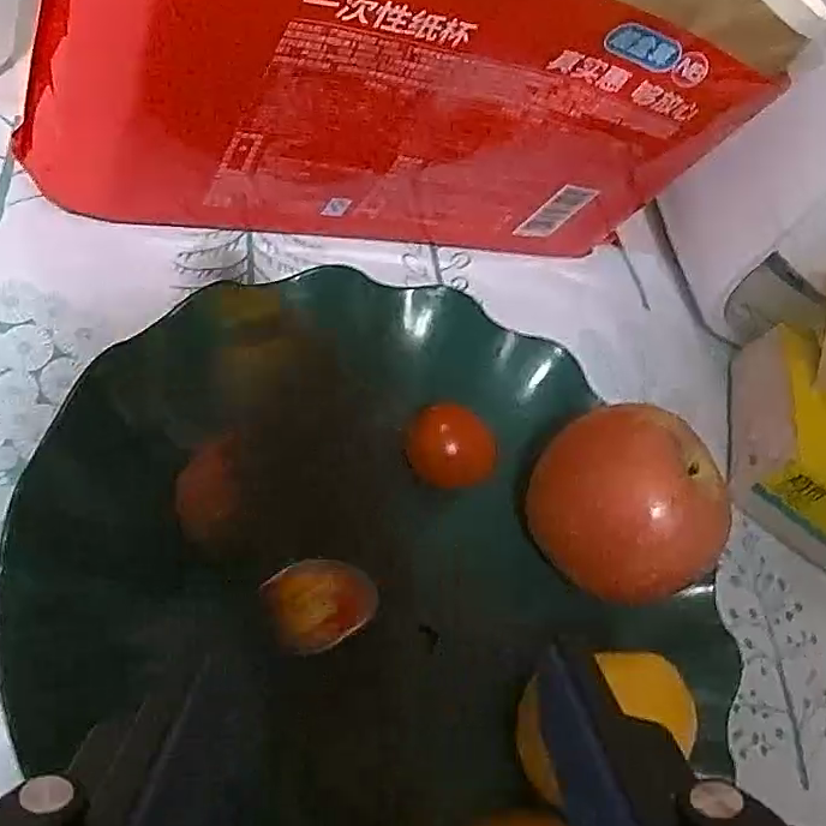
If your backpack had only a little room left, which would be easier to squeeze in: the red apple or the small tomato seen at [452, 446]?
the small tomato
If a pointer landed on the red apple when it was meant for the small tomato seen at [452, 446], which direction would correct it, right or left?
left
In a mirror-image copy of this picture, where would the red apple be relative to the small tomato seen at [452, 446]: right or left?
left
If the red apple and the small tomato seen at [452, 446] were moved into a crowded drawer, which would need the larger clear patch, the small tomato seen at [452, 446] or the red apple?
the red apple
